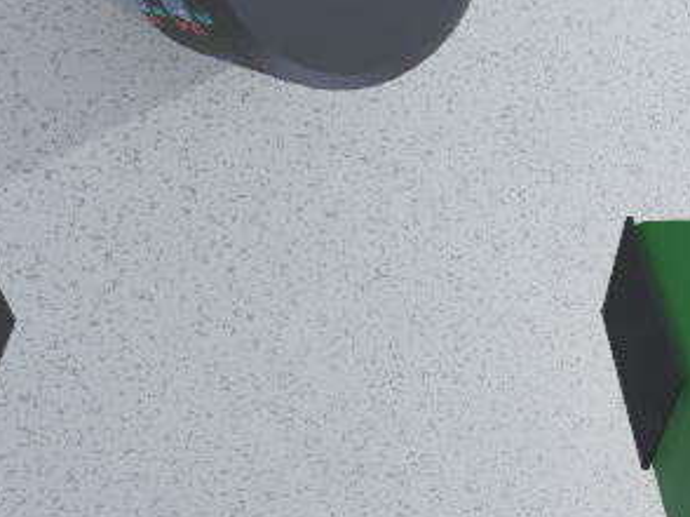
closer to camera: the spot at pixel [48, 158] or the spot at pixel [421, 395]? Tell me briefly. The spot at pixel [48, 158], it seems.
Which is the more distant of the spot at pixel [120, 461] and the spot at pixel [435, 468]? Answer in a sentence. The spot at pixel [435, 468] is the farther one.
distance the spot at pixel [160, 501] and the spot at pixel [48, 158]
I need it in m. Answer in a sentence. My estimate is 0.138 metres.
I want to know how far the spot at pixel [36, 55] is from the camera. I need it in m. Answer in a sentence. I'd estimate 0.263 metres.
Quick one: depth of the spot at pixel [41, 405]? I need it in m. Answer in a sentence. I'd estimate 0.298 metres.
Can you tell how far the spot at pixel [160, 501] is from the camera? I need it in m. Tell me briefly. Around 0.326 metres.
